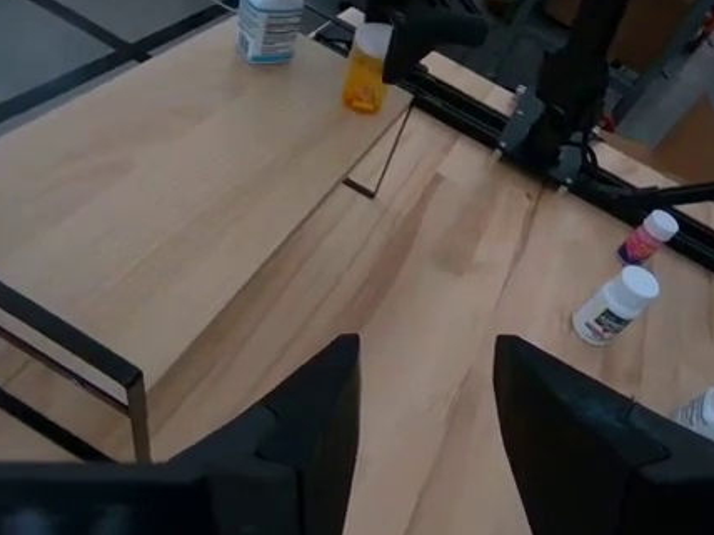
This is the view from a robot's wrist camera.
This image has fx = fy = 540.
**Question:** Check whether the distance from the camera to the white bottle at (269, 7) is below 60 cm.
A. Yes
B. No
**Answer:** A. Yes

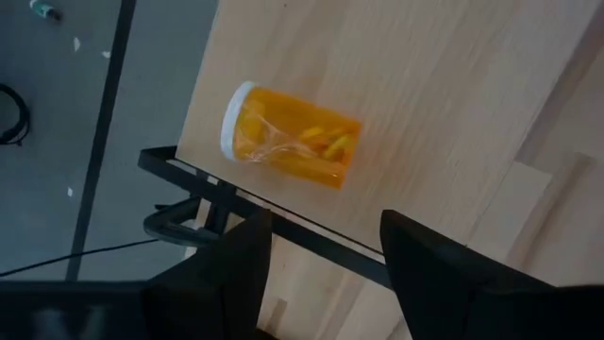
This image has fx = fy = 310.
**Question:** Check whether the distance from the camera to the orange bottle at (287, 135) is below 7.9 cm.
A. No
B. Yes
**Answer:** A. No

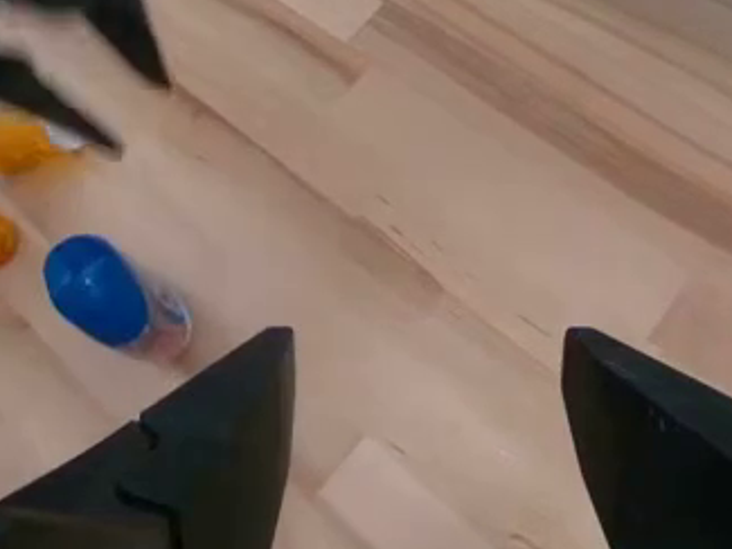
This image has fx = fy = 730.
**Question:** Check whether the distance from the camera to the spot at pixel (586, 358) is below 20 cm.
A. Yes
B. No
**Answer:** A. Yes

